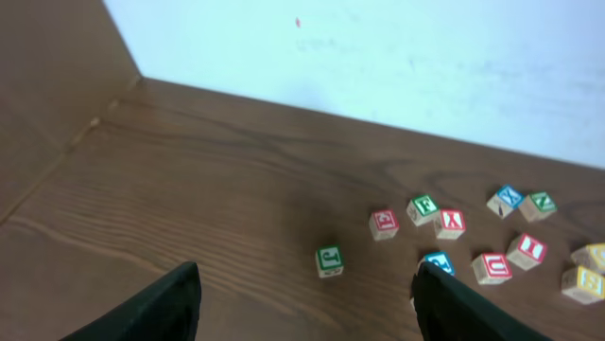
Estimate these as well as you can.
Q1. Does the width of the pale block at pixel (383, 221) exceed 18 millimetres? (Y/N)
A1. Y

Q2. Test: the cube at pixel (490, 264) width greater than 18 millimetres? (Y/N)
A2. Y

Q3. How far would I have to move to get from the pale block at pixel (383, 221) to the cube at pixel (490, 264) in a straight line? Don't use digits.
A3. one hundred forty-one millimetres

